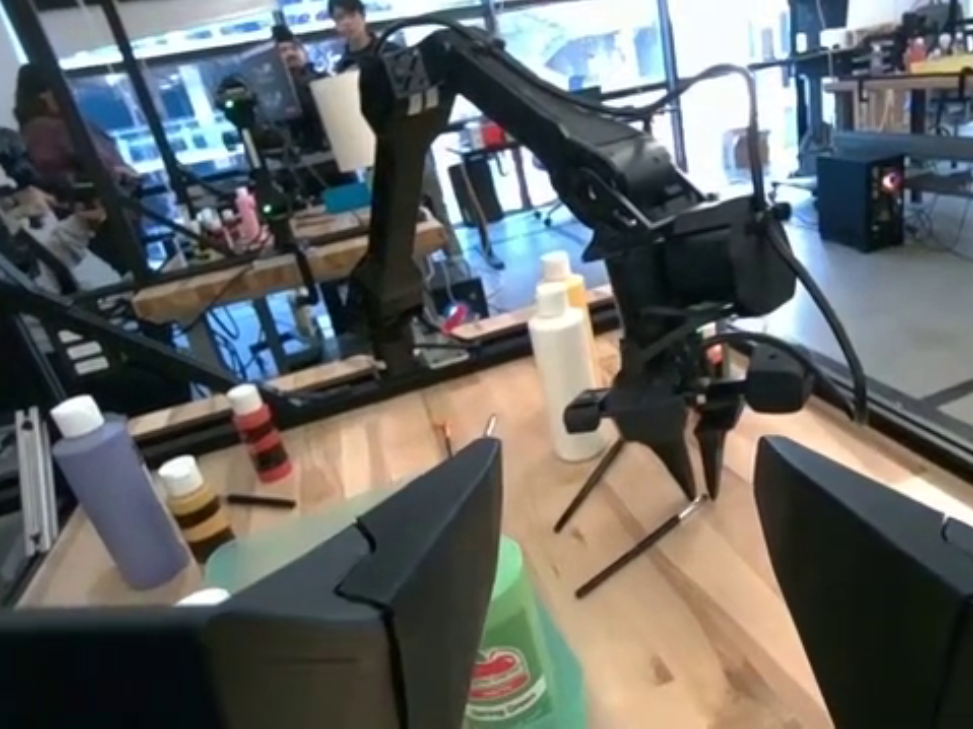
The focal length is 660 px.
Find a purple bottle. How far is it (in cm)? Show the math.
Position in the image: (94, 453)
Opposite edges: (69, 401), (160, 583)
Size in the image = √((160 - 69)² + (583 - 401)²) = 203 px
Physical size ≈ 16.5 cm
Depth = focal length · physical size / size in the image = 660 · 16.5 / 203 = 53.6 cm
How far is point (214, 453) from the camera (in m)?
0.76
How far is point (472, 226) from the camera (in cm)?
472.8
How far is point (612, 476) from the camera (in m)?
0.58
